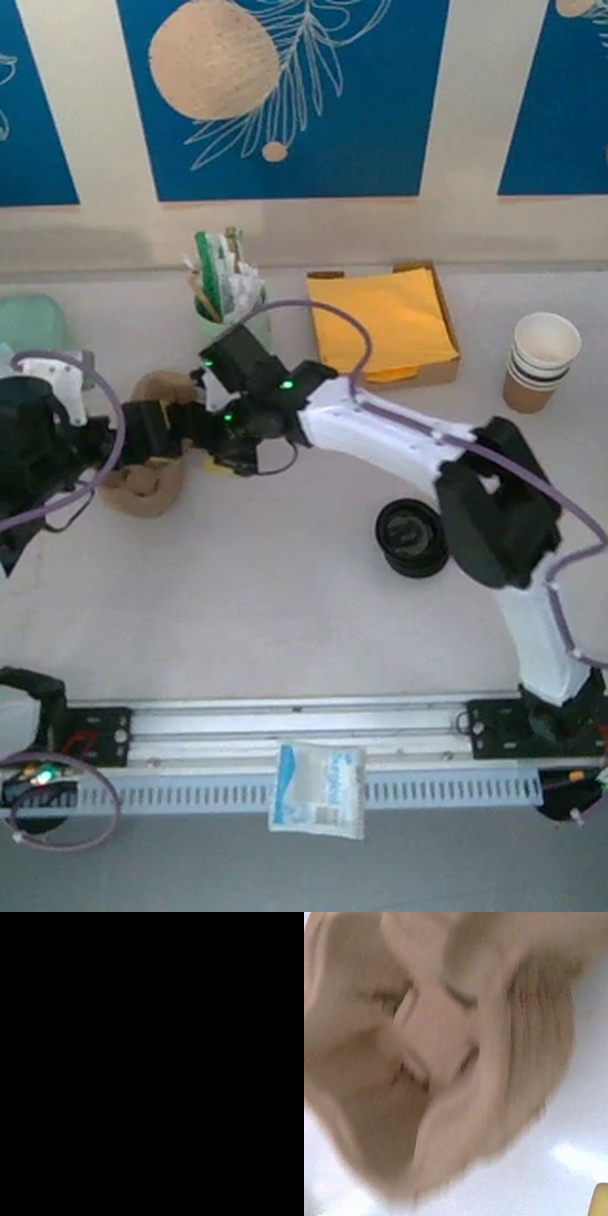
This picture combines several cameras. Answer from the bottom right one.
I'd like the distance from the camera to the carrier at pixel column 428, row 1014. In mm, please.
approximately 171 mm

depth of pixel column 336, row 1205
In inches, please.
approximately 13.4 in

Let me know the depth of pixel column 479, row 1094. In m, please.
approximately 0.111 m

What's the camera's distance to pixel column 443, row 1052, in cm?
approximately 17.4 cm

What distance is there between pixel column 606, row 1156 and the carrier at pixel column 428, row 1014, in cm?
approximately 10.1 cm

